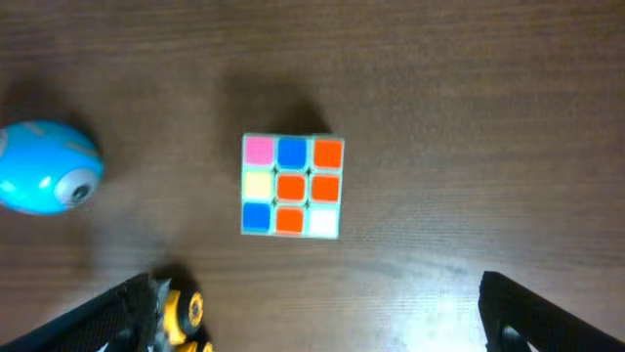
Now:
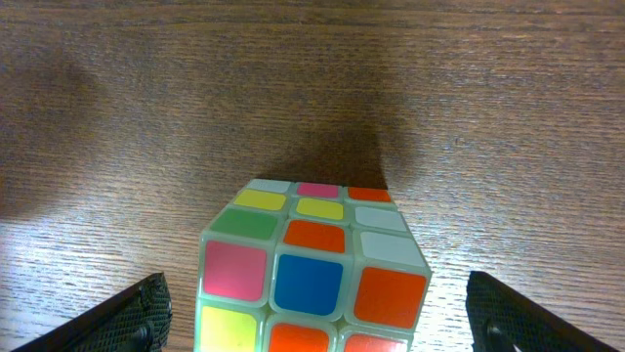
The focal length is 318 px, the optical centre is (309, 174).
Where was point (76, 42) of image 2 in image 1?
[154, 71]
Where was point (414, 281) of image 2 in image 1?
[336, 145]
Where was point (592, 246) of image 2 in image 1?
[449, 155]
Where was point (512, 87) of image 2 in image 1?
[388, 73]
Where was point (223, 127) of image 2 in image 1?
[238, 110]
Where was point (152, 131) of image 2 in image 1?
[198, 117]
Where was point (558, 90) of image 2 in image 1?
[411, 72]
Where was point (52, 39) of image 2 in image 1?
[140, 71]
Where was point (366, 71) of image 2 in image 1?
[313, 72]
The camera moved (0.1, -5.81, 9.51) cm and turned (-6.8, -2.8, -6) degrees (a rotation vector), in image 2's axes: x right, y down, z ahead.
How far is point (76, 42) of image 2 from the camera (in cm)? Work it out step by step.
In image 1: (154, 71)
Lens distortion: small
With the camera's turn undone = (154, 71) rotated by (6.8, 2.8, 6) degrees = (179, 15)
Disparity in x = 179 - 76 = 103 px
Pixels from centre = 179 - 309 = -130 px
Depth = (focal length * move right - pixels from centre * move ahead) / disparity = (318 * 0.1 - (-130) * 9.51) / 103 = (31.8 - (-1236.3)) / 103 = 1268.1 / 103 = 12.3 cm
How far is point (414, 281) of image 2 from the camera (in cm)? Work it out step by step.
In image 1: (336, 145)
Lens distortion: small
With the camera's turn undone = (336, 145) rotated by (6.8, 2.8, 6) degrees = (357, 110)
Disparity in y = 110 - 281 = -171 px
Pixels from centre = 110 - 174 = -64 px
Depth = (focal length * move down - pixels from centre * move ahead) / disparity = (318 * (-5.81) - (-64) * 9.51) / (-171) = (-1847.58 - (-608.64)) / (-171) = -1238.94 / (-171) = 7.2 cm
